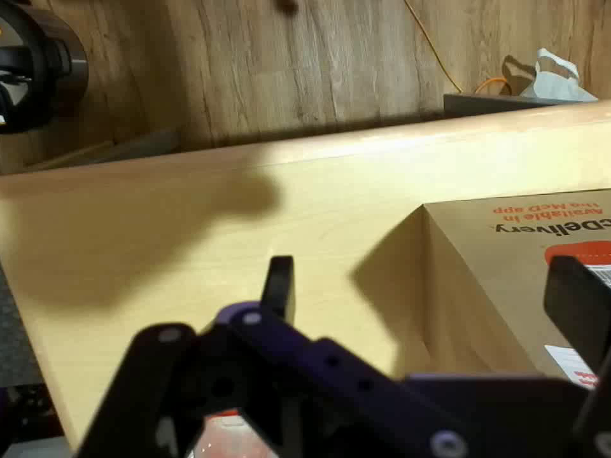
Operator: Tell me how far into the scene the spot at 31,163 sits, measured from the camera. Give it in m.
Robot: ~1.349 m.
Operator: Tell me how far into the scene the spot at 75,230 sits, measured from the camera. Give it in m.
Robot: ~0.607 m.
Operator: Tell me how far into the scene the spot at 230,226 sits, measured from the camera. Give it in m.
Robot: ~0.612 m.
